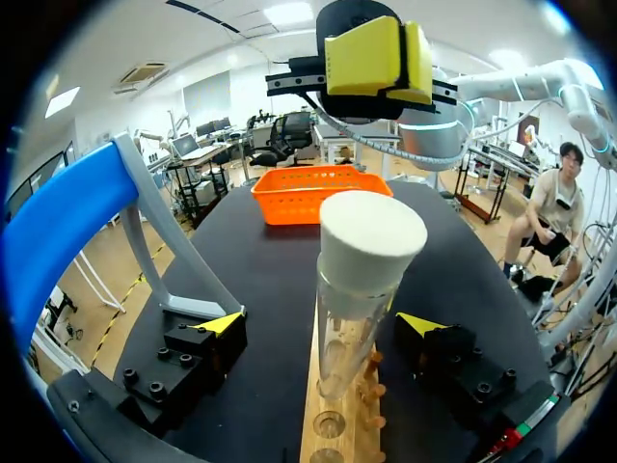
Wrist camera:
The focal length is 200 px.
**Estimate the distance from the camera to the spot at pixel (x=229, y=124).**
176.0 inches

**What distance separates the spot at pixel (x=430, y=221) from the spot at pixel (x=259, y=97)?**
213.0 inches

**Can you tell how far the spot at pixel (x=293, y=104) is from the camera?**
163.1 inches

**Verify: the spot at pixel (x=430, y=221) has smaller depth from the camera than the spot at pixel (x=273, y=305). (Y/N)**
N

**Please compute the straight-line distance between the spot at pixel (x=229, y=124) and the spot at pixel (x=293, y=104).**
71.2 inches

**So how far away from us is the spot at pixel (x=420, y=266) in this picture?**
12.7 inches

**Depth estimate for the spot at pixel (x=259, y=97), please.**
161.2 inches

